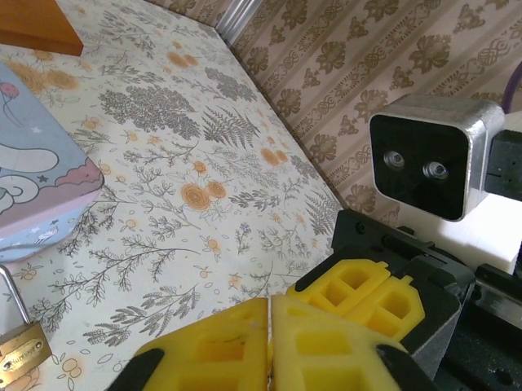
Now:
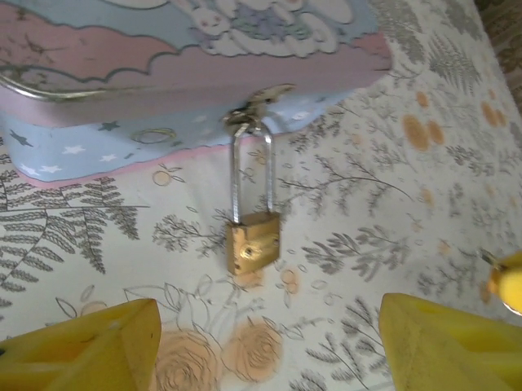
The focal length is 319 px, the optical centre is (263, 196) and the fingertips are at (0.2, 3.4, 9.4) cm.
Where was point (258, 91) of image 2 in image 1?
out of view
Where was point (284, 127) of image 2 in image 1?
[40, 245]
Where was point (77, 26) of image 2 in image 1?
out of view
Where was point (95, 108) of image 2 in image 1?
out of view
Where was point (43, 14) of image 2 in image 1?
out of view
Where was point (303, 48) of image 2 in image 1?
out of view
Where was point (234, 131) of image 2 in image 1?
out of view
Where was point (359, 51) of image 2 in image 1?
[65, 186]
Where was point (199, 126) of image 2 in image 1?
out of view
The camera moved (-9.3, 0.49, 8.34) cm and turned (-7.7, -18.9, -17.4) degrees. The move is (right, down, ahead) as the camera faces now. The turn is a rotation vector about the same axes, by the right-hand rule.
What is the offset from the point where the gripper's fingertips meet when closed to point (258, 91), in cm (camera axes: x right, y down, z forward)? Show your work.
Same point in image 1: out of view, so can't triangulate
Estimated depth ~ 11.7 cm
Right of the camera = (x - centre x) * depth / focal length = (258 - 263) * 11.7 / 319 = -0.2 cm
Down from the camera = (y - centre y) * depth / focal length = (91 - 196) * 11.7 / 319 = -3.9 cm
From the fingertips = (right, down, depth) - fingertips = (-0.2, -3.9, 11.7) - (0.2, 3.4, 9.4) = (-0.4, -7.3, 2.3) cm
Between the fingers? no
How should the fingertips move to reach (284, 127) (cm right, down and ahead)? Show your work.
Same point in image 1: (40, 245)
Lens distortion: small
With the camera's turn undone = (40, 245) rotated by (7.7, 18.9, 17.4) degrees = (172, 154)
Shift in x = 172 - 284 = -112 px
Pixels from centre = 172 - 263 = -91 px
Depth = (focal length * move right - pixels from centre * move ahead) / shift = (319 * (-9.3) - (-91) * 8.34) / (-112) = (-2966.7 - (-758.94)) / (-112) = -2207.76 / (-112) = 19.7 cm
Right of the camera = (x - centre x) * depth / focal length = (284 - 263) * 19.7 / 319 = 1.3 cm
Down from the camera = (y - centre y) * depth / focal length = (127 - 196) * 19.7 / 319 = -4.3 cm
From the fingertips = (right, down, depth) - fingertips = (1.3, -4.3, 19.7) - (0.2, 3.4, 9.4) = (1.1, -7.7, 10.3) cm
Between the fingers? no
